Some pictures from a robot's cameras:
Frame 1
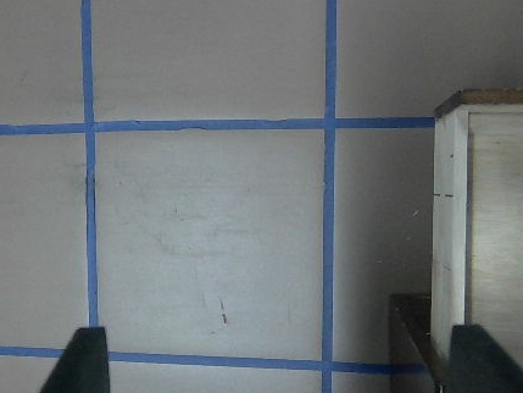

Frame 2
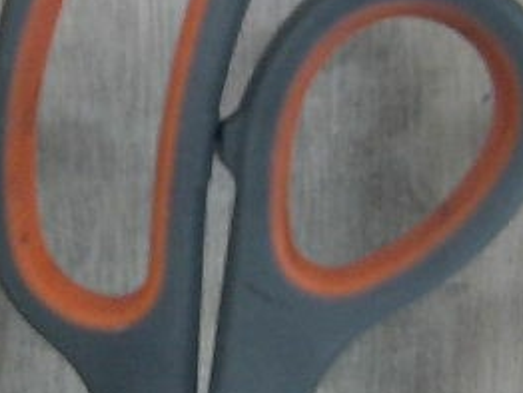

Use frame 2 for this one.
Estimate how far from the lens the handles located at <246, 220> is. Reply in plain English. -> From the lens, the handles located at <246, 220> is about 13.4 cm away.
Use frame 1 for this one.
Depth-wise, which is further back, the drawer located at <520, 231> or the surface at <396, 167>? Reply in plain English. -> Between the surface at <396, 167> and the drawer located at <520, 231>, the one that lies farther from the camera is the surface at <396, 167>.
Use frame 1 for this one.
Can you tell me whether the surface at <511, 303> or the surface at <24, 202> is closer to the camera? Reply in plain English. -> Between the surface at <24, 202> and the surface at <511, 303>, the nearer to the camera turns out to be the surface at <511, 303>.
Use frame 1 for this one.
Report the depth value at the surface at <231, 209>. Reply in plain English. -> Looking through the camera, the surface at <231, 209> is about 56.0 cm away.
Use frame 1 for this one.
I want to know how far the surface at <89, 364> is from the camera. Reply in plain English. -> From the lens, the surface at <89, 364> is about 12.6 cm away.
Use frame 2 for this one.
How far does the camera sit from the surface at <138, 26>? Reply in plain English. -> The surface at <138, 26> is at a depth of 19.0 cm.
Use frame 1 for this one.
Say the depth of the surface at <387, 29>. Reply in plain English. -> The depth of the surface at <387, 29> is 53.1 cm.
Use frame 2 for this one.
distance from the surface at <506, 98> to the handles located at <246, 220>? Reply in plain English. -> The distance separating the surface at <506, 98> and the handles located at <246, 220> is roughly 4.1 cm.
